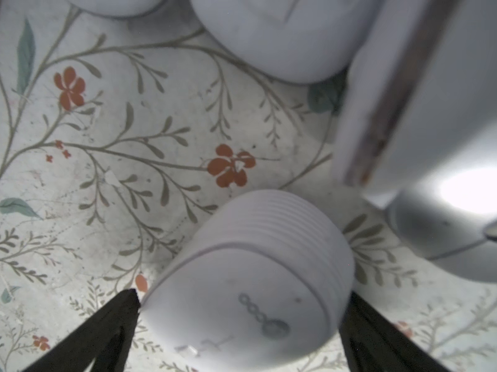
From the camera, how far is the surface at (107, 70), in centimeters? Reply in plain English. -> In camera coordinates, the surface at (107, 70) has a depth of 8.2 centimeters.
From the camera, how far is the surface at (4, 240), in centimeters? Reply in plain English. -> In camera coordinates, the surface at (4, 240) has a depth of 11.7 centimeters.
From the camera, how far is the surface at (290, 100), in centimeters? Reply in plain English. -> In camera coordinates, the surface at (290, 100) has a depth of 7.7 centimeters.
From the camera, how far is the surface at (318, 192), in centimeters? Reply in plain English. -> In camera coordinates, the surface at (318, 192) has a depth of 8.6 centimeters.
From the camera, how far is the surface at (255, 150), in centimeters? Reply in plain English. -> In camera coordinates, the surface at (255, 150) has a depth of 8.4 centimeters.
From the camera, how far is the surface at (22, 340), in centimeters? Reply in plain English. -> In camera coordinates, the surface at (22, 340) has a depth of 14.2 centimeters.
